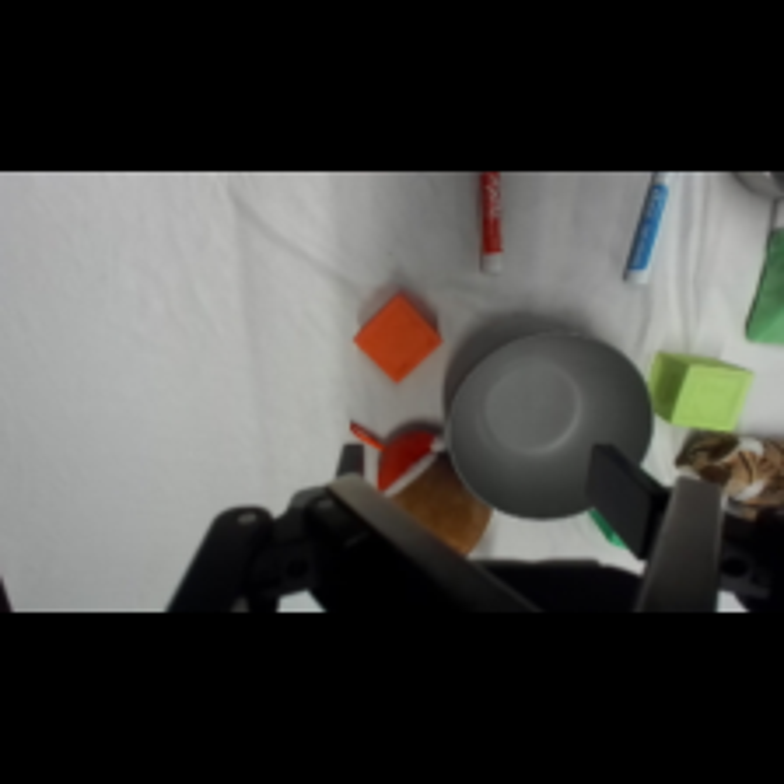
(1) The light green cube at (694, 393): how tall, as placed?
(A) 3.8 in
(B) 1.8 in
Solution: (B)
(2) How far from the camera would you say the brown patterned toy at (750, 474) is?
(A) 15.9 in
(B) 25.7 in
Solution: (A)
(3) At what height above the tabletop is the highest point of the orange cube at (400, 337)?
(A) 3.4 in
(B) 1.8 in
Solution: (B)
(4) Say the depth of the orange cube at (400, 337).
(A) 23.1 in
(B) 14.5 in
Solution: (B)
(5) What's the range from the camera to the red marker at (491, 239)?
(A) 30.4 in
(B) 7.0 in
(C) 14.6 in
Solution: (C)
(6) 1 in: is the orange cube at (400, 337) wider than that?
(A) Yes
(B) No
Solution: (A)
